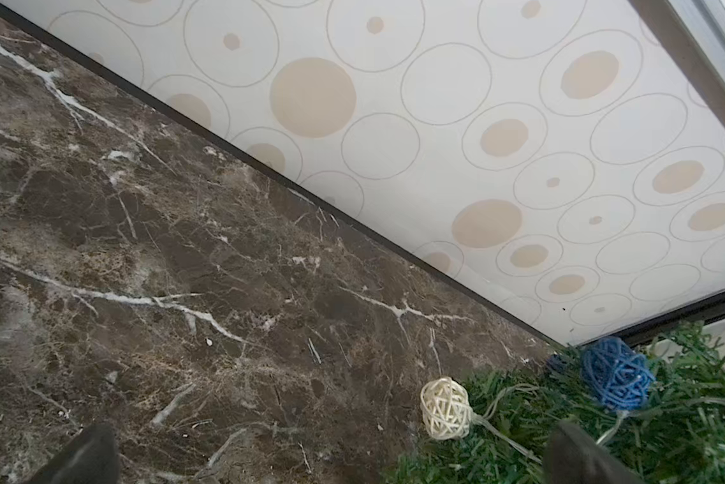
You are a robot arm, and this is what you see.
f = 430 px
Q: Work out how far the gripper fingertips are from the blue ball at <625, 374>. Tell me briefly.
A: 18.7 cm away.
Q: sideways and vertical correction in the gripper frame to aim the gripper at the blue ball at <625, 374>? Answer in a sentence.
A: Move the gripper 14.5 cm to the right and 7.6 cm down.
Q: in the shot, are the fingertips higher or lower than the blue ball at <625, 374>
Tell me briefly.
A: The fingertips are lower in the shot.
